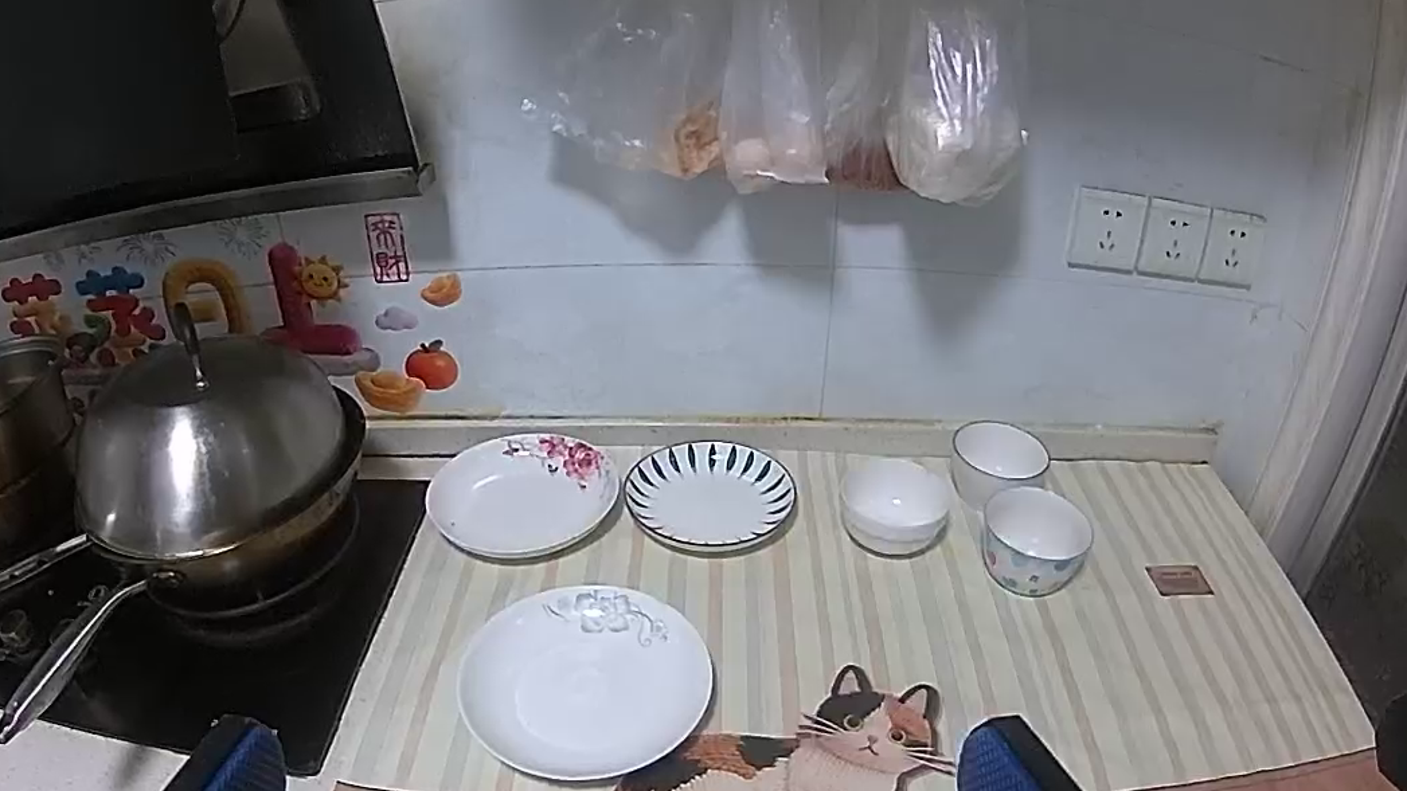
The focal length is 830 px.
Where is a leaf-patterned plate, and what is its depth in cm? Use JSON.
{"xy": [690, 493], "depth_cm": 87.4}
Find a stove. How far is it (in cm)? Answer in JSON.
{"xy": [152, 681], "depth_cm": 66.9}
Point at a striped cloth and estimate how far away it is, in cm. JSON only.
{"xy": [1137, 686], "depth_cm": 61.1}
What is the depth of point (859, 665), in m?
0.670
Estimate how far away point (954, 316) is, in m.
0.809
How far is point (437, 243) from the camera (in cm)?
81.9
